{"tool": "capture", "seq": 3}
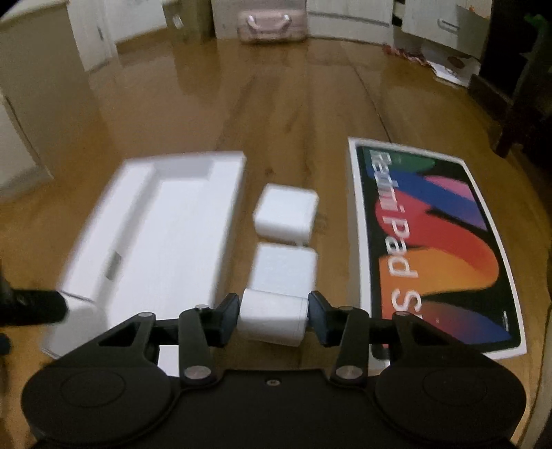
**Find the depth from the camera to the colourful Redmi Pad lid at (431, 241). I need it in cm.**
I'd estimate 19.2 centimeters.

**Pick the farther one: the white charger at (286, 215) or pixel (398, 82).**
Pixel (398, 82) is deeper.

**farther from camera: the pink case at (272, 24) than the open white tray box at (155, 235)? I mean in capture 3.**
Yes

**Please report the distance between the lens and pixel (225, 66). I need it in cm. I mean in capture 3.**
Close to 60.2 centimeters.

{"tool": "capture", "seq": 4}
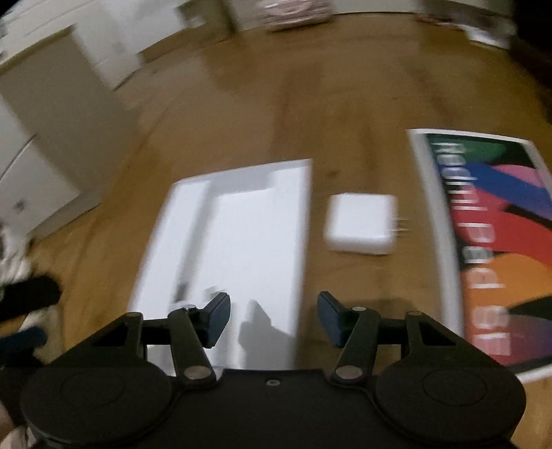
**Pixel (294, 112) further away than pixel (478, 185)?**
Yes

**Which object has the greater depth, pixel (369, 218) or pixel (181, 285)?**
Probably pixel (181, 285).

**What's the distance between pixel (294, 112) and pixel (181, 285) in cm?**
Just about 30.3 centimeters.

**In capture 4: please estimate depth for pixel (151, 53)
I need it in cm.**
Around 121.8 centimeters.

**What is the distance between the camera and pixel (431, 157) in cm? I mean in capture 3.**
About 26.1 centimeters from the camera.

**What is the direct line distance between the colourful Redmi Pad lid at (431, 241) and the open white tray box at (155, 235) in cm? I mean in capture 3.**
approx 27.1 centimeters

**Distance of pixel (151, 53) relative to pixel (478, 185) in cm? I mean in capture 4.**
They're about 185.0 centimeters apart.

